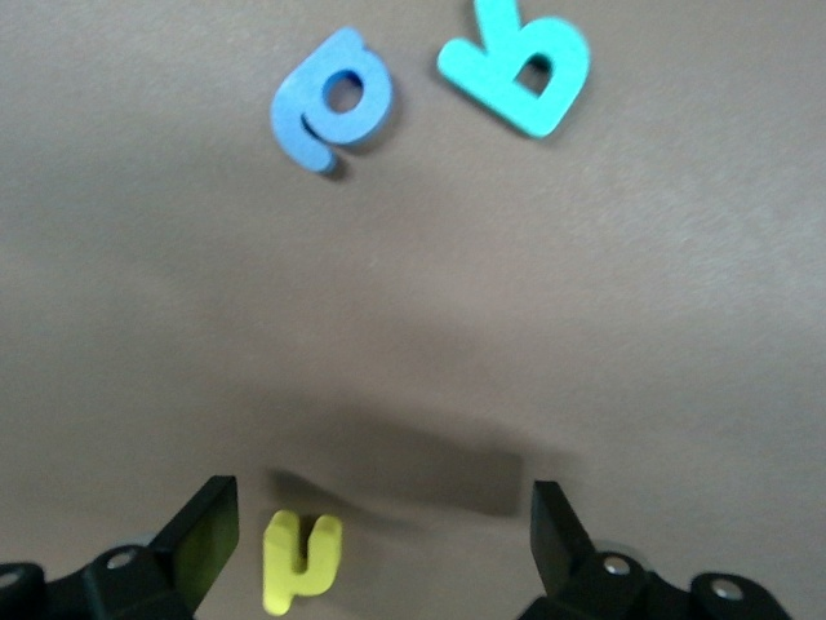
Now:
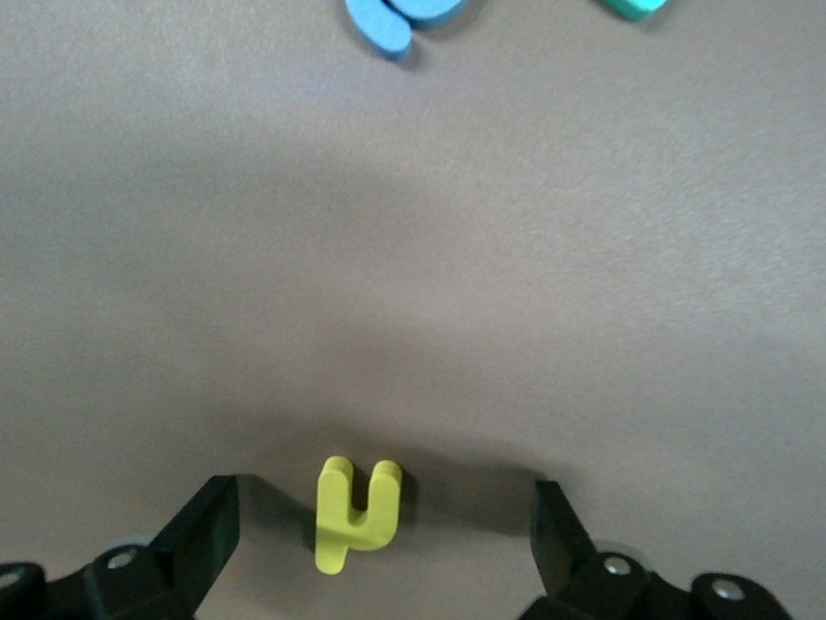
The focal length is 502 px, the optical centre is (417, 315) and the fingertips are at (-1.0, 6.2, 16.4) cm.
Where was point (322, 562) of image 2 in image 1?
[269, 605]
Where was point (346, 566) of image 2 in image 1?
[291, 608]
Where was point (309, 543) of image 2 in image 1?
[261, 585]
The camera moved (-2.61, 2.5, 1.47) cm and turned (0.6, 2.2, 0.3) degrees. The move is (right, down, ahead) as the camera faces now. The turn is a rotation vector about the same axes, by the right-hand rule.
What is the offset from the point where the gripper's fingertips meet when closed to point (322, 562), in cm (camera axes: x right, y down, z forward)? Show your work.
Same point in image 1: (269, 605)
Lens distortion: small
Without the rotation = (269, 605) rotated by (-0.6, -2.2, -0.3) degrees = (248, 616)
Disparity in x = 248 − 322 = -74 px
Pixels from centre = 248 − 417 = -169 px
Depth = (focal length × move right − pixels from centre × move ahead) ÷ disparity = (502 × (-2.61) − (-169) × 1.47) ÷ (-74) = (-1310.22 − (-248.43)) ÷ (-74) = -1061.79 ÷ (-74) = 14.3 cm
Right of the camera = (x − centre x) × depth ÷ focal length = (322 − 417) × 14.3 ÷ 502 = -2.7 cm
Down from the camera = (y − centre y) × depth ÷ focal length = (562 − 315) × 14.3 ÷ 502 = 7.0 cm
From the fingertips = (right, down, depth) − fingertips = (-2.7, 7.0, 14.3) − (-1.0, 6.2, 16.4) = (-1.7, 0.8, -2.1) cm
Between the fingers? yes
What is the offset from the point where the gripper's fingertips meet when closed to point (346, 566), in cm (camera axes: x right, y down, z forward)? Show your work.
Same point in image 1: (291, 608)
Lens distortion: small
Without the rotation = (291, 608) rotated by (-0.6, -2.2, -0.3) degrees = (271, 619)
Disparity in x = 271 − 346 = -75 px
Pixels from centre = 271 − 417 = -146 px
Depth = (focal length × move right − pixels from centre × move ahead) ÷ disparity = (502 × (-2.61) − (-146) × 1.47) ÷ (-75) = (-1310.22 − (-214.62)) ÷ (-75) = -1095.6 ÷ (-75) = 14.6 cm
Right of the camera = (x − centre x) × depth ÷ focal length = (346 − 417) × 14.6 ÷ 502 = -2.1 cm
Down from the camera = (y − centre y) × depth ÷ focal length = (566 − 315) × 14.6 ÷ 502 = 7.3 cm
From the fingertips = (right, down, depth) − fingertips = (-2.1, 7.3, 14.6) − (-1.0, 6.2, 16.4) = (-1.1, 1.1, -1.8) cm
Between the fingers? maybe
